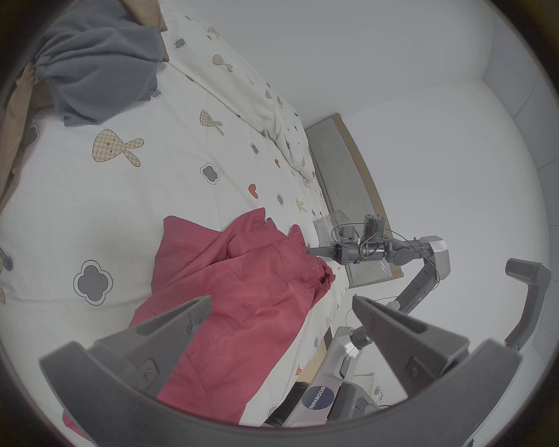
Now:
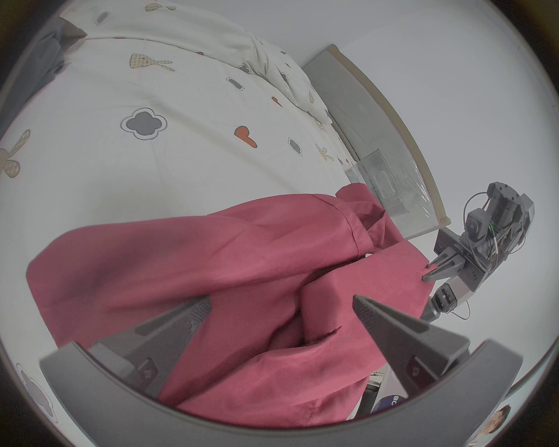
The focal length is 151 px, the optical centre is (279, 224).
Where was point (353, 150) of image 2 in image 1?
[330, 204]
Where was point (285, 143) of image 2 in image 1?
[274, 197]
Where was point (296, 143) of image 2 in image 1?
[281, 197]
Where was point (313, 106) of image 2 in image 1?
[303, 169]
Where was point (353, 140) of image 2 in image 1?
[332, 196]
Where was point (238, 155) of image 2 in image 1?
[248, 202]
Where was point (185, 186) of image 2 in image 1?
[225, 212]
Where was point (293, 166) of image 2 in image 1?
[275, 212]
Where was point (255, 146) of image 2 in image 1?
[257, 197]
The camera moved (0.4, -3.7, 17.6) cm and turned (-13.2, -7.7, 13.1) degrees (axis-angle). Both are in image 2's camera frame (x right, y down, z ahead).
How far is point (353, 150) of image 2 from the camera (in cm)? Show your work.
Match in image 1: (330, 204)
Lens distortion: too large to triangulate
Depth ≈ 86.8 cm
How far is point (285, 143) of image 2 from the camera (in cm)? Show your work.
Match in image 1: (274, 197)
Lens distortion: too large to triangulate
Depth ≈ 27.8 cm
